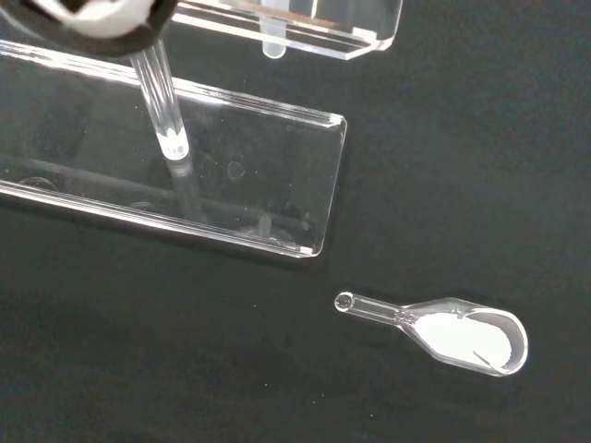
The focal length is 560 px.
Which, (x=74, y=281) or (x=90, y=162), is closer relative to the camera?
(x=74, y=281)

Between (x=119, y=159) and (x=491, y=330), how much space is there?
0.240 m

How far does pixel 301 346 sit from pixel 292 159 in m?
0.116

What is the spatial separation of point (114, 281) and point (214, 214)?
6.8 centimetres

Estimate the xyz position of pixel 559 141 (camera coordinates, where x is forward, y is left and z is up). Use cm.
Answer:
(37.5, -17.2, 5.3)

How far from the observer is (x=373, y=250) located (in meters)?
0.339

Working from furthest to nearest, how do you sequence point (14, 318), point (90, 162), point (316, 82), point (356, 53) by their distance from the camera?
1. point (316, 82)
2. point (90, 162)
3. point (14, 318)
4. point (356, 53)

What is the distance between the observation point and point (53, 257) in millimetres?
322

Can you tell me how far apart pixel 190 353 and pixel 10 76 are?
0.210 m

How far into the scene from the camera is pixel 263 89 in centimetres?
37.1

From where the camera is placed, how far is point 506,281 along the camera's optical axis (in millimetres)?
339

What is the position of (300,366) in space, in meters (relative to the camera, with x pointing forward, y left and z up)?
(0.313, -0.001, -0.080)

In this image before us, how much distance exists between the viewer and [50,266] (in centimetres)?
32.1

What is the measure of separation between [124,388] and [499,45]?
0.329m

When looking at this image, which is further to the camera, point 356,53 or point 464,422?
point 464,422

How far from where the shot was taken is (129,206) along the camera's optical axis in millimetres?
336

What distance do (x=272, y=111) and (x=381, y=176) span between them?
8.2cm

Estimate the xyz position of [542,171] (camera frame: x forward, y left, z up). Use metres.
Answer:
(0.367, -0.157, 0.033)

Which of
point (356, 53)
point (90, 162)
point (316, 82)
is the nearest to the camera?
point (356, 53)

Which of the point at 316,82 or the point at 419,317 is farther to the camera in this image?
the point at 316,82

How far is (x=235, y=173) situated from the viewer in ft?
1.142

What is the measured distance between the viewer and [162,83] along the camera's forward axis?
0.910ft

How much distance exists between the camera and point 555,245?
350 millimetres
